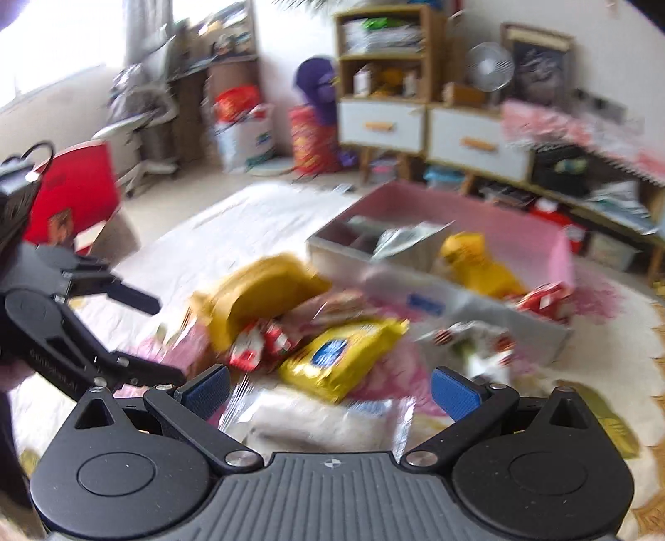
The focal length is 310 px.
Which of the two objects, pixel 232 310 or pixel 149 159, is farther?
pixel 149 159

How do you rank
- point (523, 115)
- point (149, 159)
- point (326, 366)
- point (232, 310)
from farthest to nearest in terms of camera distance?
point (149, 159)
point (523, 115)
point (232, 310)
point (326, 366)

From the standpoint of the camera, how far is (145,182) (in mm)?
1779

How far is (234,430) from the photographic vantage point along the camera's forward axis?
0.657ft

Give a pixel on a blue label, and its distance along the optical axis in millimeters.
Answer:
(327, 353), 221 millimeters

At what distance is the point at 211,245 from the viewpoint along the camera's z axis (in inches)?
15.98

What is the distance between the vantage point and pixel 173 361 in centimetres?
22.1

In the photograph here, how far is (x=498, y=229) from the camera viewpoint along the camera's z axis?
14.23 inches

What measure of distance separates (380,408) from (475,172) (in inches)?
42.00

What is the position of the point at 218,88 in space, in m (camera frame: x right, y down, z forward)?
(-0.709, -1.259, 1.484)

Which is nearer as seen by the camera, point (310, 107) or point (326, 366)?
point (326, 366)

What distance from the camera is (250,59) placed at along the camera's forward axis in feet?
4.81

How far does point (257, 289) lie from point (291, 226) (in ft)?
0.66

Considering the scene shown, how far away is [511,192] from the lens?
95.0 cm

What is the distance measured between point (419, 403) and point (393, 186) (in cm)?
31.0

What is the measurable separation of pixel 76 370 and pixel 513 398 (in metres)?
0.18

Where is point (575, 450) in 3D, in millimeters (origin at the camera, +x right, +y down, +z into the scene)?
(54, 35, 47)

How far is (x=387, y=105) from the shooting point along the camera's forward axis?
3.325 ft
